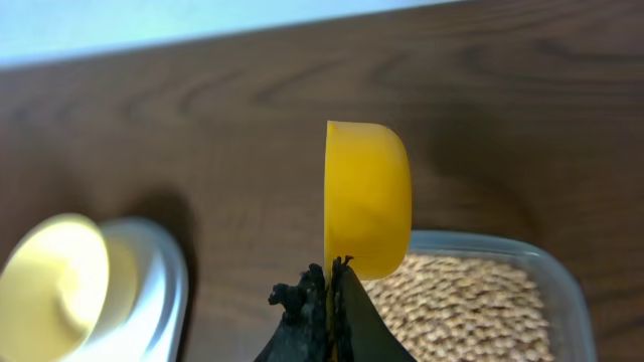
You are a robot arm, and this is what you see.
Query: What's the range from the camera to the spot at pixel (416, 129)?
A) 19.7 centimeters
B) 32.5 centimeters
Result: B
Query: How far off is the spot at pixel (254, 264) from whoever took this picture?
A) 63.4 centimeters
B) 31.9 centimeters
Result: B
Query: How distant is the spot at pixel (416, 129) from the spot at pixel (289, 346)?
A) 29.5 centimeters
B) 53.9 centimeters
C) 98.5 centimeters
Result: A
